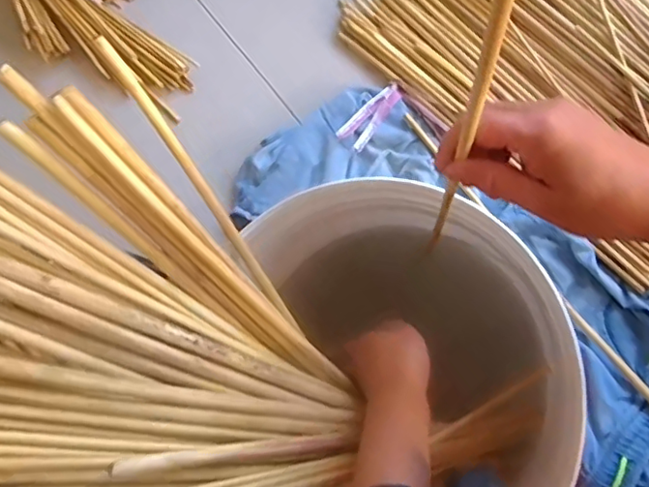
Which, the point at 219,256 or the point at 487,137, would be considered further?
the point at 219,256

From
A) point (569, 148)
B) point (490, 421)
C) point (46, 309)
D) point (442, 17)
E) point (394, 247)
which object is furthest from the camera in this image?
point (442, 17)

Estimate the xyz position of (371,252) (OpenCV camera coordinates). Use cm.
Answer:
(5.6, 0.6, 65.3)

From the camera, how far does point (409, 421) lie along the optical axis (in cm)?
40.3

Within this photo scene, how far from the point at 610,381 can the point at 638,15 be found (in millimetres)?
487

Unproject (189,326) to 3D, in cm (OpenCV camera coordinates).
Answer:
(-9.6, 5.6, 45.1)

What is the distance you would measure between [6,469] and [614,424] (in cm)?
61.3

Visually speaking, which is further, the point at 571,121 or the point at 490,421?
the point at 490,421

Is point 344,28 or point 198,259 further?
point 344,28

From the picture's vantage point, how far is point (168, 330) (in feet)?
1.445

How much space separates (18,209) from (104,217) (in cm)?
5.2

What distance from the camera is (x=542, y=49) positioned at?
2.545 feet

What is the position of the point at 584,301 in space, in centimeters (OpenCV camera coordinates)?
(33.7, 7.2, 73.5)

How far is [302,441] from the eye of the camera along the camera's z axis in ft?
1.537

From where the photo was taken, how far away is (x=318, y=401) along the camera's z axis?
1.587ft

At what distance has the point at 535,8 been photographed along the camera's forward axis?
0.766 metres

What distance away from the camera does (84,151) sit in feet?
1.297

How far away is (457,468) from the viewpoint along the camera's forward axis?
0.501 meters

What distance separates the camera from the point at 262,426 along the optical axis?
1.508ft

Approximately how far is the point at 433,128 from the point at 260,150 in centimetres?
26.7

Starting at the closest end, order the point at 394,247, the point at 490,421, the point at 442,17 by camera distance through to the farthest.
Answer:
the point at 490,421
the point at 394,247
the point at 442,17

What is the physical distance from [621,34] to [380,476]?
66.4 cm

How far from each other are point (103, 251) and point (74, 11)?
72.7 centimetres
